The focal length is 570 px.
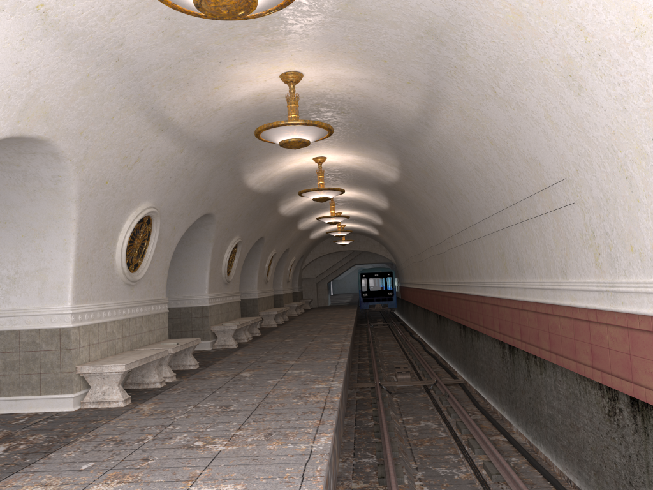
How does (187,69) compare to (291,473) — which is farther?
(187,69)

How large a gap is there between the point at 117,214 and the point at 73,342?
5.84 ft

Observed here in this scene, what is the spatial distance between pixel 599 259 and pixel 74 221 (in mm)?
5594

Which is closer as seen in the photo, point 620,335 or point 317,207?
point 620,335

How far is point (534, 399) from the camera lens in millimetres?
7615

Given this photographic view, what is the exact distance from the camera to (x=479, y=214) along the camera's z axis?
8.87 metres

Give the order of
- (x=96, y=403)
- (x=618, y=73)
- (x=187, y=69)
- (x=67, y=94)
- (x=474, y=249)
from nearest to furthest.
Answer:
(x=618, y=73) < (x=67, y=94) < (x=187, y=69) < (x=96, y=403) < (x=474, y=249)

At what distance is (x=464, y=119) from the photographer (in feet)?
21.9

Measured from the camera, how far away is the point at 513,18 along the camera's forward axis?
4244mm

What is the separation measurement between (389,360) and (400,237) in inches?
216

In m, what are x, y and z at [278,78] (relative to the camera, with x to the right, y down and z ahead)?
(-0.61, -2.15, 7.29)

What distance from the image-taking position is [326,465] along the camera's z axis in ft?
13.6

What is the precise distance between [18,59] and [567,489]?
264 inches

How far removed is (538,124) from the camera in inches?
204

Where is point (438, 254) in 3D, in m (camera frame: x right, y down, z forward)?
(2.90, 0.26, 14.66)

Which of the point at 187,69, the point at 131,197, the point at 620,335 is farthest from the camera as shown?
the point at 131,197

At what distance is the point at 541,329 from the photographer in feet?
22.3

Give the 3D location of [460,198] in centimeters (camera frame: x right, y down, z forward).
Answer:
(224, -77, 946)

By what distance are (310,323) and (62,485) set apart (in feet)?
50.1

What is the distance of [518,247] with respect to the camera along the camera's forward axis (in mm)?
7406

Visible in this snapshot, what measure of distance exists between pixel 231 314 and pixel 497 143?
32.7 ft

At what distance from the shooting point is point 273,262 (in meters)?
20.9

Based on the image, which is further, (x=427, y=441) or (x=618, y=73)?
(x=427, y=441)
